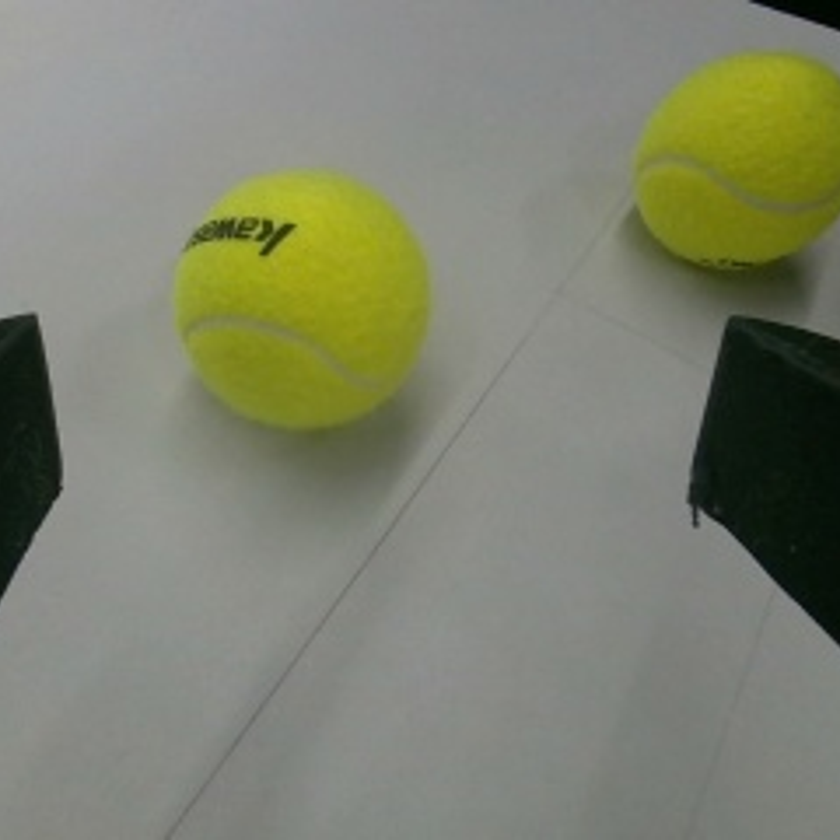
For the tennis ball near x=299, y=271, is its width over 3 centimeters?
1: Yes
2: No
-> 1
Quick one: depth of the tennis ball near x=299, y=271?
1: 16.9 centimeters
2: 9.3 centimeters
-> 1
